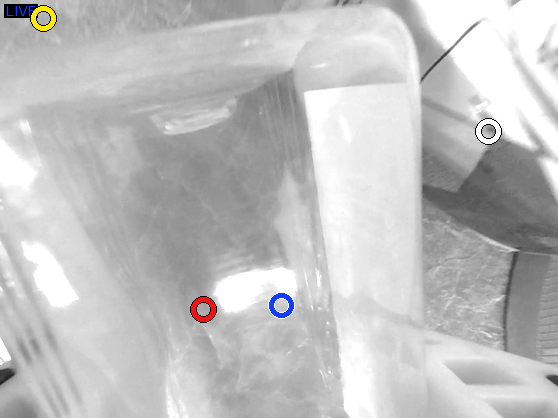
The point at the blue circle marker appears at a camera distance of 5.3 inches.
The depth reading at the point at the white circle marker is 3.6 inches.
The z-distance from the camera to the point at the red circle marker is 5.1 inches.
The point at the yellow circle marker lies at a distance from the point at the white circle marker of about 5.3 inches.
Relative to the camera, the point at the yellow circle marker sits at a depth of 4.2 inches.
